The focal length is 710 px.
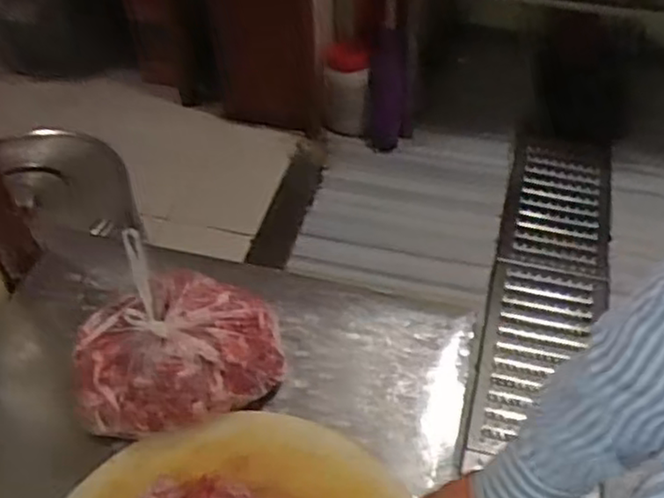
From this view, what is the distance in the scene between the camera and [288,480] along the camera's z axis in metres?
0.708

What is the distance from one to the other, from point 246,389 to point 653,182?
162.5 centimetres

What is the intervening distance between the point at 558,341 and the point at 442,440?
41.77 inches

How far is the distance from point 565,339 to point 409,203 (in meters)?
0.555

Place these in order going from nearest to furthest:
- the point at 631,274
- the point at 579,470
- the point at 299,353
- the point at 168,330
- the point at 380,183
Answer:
1. the point at 579,470
2. the point at 168,330
3. the point at 299,353
4. the point at 631,274
5. the point at 380,183

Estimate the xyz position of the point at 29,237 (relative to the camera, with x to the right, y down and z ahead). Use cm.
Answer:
(-39.3, -1.5, 92.9)

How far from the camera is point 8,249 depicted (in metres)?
0.893

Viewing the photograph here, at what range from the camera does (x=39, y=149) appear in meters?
1.298

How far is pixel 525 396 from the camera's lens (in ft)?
5.323

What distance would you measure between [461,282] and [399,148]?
45.4 cm

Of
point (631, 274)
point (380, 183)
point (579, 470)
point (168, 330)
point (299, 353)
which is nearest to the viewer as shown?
point (579, 470)

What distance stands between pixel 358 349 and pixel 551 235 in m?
1.247

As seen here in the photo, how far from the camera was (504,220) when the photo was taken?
6.566 ft

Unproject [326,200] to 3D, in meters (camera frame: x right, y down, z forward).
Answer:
(-0.014, -0.135, 1.950)

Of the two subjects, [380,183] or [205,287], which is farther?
[380,183]

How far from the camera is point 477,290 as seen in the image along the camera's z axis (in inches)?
72.32

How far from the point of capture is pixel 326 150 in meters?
2.004

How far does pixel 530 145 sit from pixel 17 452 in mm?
1656

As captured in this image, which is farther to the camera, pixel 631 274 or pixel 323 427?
pixel 631 274

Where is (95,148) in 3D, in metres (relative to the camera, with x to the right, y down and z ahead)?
(-0.440, -0.187, 1.327)

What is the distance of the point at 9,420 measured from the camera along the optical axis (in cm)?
83.7

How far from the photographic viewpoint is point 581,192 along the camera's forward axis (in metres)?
2.032

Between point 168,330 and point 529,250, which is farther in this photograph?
point 529,250
